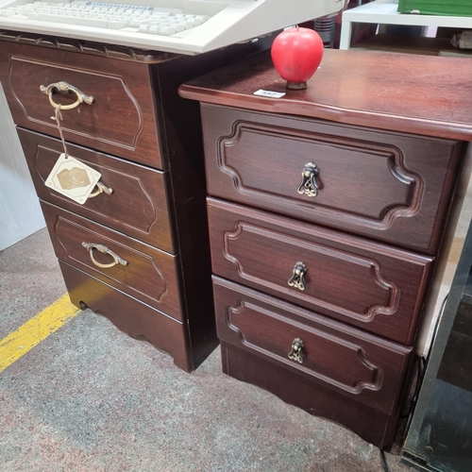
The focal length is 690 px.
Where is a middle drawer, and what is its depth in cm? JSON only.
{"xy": [321, 268], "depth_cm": 107.6}
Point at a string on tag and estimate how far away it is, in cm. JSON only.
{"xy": [59, 127], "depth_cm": 121.0}
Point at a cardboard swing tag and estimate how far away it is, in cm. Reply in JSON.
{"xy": [73, 178], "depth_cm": 127.2}
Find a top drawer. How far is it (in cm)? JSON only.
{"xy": [342, 173], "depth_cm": 97.8}
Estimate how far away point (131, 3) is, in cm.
118.9
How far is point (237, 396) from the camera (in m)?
1.364
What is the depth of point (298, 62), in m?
0.960
